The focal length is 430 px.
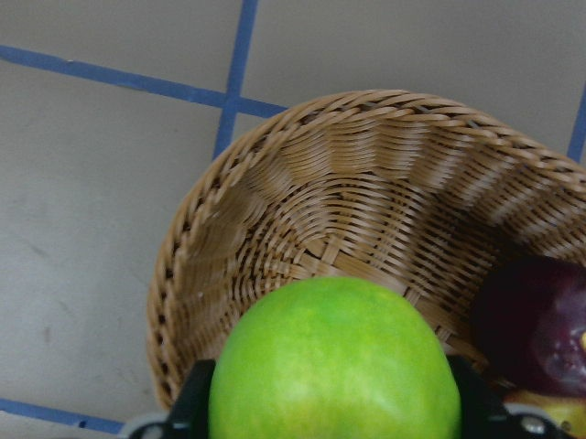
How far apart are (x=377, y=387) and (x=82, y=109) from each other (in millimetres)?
256

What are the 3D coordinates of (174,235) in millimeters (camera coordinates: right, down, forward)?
(-61, 8, 216)

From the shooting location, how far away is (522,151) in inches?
8.73

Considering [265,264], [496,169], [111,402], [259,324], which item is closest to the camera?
[259,324]

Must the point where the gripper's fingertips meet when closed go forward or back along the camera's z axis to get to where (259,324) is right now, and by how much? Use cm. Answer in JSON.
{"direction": "back", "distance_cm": 1.9}

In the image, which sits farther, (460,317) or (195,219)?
(460,317)

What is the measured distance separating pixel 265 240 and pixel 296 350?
0.150 metres

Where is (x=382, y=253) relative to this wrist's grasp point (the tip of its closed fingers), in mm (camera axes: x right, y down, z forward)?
(46, -35, 120)

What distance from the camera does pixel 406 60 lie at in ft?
0.917

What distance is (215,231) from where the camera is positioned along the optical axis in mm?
239

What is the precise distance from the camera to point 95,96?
278 mm

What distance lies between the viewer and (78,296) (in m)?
0.290

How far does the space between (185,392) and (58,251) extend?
208 millimetres

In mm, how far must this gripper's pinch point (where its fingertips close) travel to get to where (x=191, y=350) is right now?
105

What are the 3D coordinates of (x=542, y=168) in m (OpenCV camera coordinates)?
(0.130, -0.027, 0.223)

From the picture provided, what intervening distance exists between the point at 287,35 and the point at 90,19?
0.127m

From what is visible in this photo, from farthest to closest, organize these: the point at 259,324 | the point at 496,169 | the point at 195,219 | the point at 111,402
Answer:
the point at 111,402 → the point at 496,169 → the point at 195,219 → the point at 259,324

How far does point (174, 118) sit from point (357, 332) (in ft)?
0.674

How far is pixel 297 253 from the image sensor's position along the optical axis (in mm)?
278

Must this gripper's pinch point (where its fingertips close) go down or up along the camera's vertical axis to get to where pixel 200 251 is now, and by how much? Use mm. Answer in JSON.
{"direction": "up", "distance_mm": 40}

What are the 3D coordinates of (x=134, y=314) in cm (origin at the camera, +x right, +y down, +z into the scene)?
(-11.0, 6.5, 29.2)

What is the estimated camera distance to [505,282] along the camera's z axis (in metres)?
0.259

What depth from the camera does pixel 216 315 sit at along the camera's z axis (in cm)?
26.5

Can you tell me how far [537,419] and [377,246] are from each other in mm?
179

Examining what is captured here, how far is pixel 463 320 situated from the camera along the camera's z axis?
28.7 cm

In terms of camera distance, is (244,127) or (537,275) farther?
(244,127)
